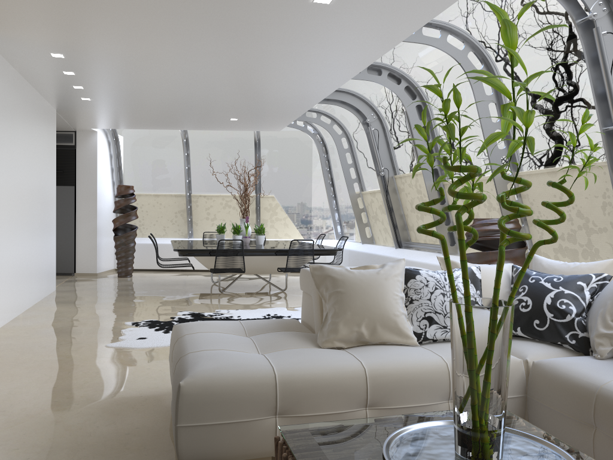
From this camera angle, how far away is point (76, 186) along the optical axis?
34.9 ft

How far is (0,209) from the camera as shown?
5.65 metres

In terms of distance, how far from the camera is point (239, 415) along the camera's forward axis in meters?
2.45

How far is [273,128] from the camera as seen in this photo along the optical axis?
1003 cm

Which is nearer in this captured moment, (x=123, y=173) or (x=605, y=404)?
(x=605, y=404)

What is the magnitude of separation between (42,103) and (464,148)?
7462 millimetres

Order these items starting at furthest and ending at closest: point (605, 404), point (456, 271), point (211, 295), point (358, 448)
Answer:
point (211, 295)
point (456, 271)
point (605, 404)
point (358, 448)

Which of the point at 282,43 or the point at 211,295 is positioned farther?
the point at 211,295

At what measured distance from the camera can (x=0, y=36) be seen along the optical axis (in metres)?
5.04

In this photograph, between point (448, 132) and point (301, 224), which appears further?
point (301, 224)

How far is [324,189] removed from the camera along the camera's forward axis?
11943 millimetres

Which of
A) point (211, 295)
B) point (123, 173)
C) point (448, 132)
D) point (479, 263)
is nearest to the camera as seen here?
point (448, 132)

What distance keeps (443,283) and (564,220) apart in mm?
1641

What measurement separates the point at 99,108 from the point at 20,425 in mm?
6318

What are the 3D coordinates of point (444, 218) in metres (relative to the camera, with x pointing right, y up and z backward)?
(0.46, 0.04, -1.79)

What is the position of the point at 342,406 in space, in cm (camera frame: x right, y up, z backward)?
(18, -86, -259)

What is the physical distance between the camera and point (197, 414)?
2.41 m

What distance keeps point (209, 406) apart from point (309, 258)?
16.9 ft

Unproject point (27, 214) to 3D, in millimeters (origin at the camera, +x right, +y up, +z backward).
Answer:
(-3570, 196, -6801)

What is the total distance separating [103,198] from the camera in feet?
36.2

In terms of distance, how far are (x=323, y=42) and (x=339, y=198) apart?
6775mm

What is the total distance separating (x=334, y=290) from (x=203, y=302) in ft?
15.6

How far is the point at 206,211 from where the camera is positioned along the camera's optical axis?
12.0 metres
